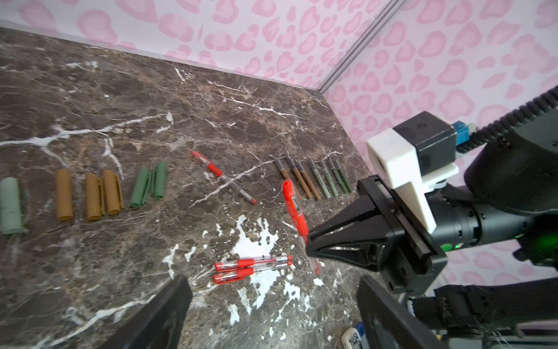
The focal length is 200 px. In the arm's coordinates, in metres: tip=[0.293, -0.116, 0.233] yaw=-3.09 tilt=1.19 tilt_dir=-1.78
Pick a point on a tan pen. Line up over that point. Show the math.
Tan pen: pixel (299, 164)
Going straight down, the gripper lands at: (176, 313)
Gap right in the picture ≈ 0.221 m
Gap up in the picture ≈ 0.320 m
Picture right, in the arm's axes = (cos(yaw), sin(yaw)) = (cos(-3.09), sin(-3.09)) = (-0.999, -0.052)
Picture up, in the arm's axes = (-sin(yaw), cos(yaw)) = (0.052, -0.999)
Move = gap right × picture right + gap up × picture up = 0.221 × (-0.999, -0.052) + 0.320 × (0.052, -0.999) = (-0.204, -0.331) m
Goal = tip + move = (0.293, -0.116) + (-0.204, -0.331) = (0.089, -0.447) m
Distance to move = √((-0.204)² + (-0.331)²) = 0.389 m
Lined up before moving (within 0.02 m)? 0.389 ≥ 0.02, so no
